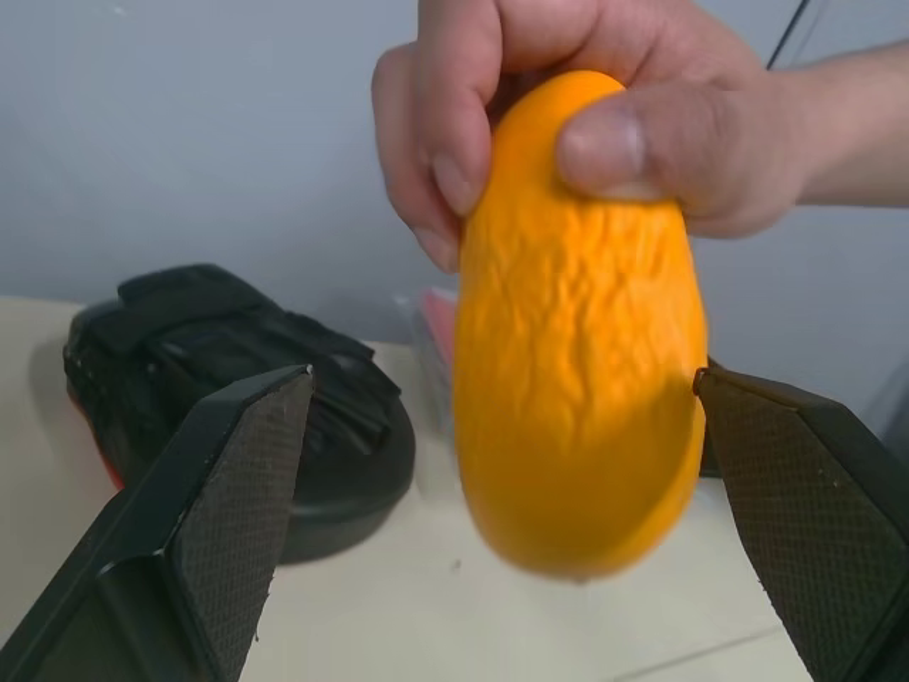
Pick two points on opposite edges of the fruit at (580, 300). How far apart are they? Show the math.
Real span ≈ 10.8 cm
Edges: (580, 71), (580, 576)
Span in pixels = 576 - 71 = 505 px
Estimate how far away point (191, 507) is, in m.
0.061
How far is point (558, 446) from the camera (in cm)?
9.8
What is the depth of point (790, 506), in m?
0.076
